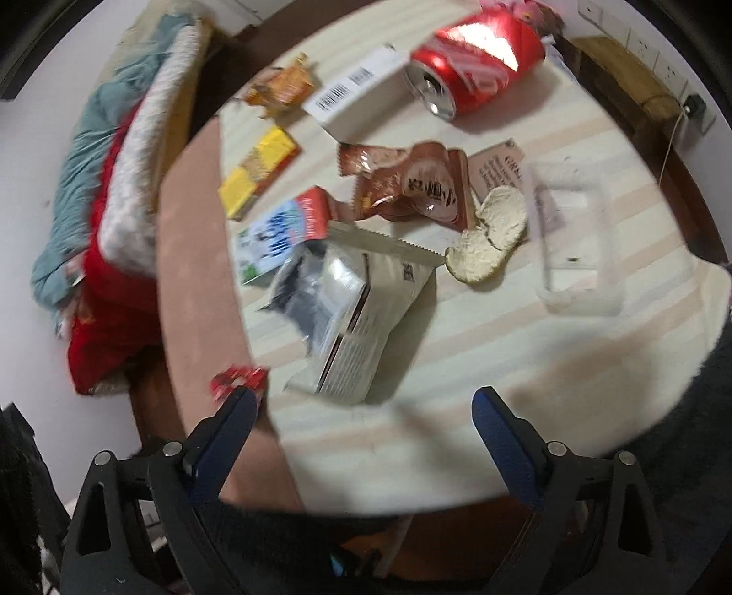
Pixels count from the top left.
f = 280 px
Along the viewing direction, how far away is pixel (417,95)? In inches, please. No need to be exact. 7
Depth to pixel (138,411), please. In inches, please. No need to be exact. 53
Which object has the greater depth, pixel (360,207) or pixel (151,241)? pixel (151,241)
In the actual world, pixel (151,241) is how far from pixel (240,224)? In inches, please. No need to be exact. 15
